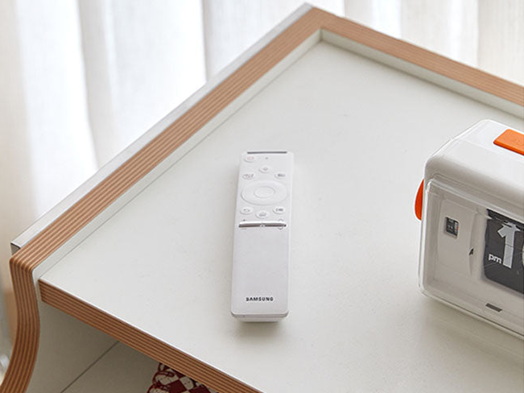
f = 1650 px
distance from the circular navigation button on remote at x=264, y=192 to the point at x=101, y=266? Round it. Say it as you would aloud.
Thirteen centimetres

Along the viewing direction, how far away is the circular navigation button on remote at x=264, y=192? Round it. Say it as you would aloud.
One hundred twenty-one centimetres

Give me the depth of the white remote control. Round it. Say it as you would aloud.
One hundred seventeen centimetres

In the actual world, the point at x=153, y=257 is how far from the white remote control at x=262, y=237? Round it. Say it as you would aloud.
Eight centimetres

What distance is the point at x=328, y=130 from the camera at? Round it. Say it as you would aloud.
One hundred twenty-seven centimetres

Let me know the depth of the point at x=101, y=266. Round it. Say it as you would aloud.
One hundred eighteen centimetres

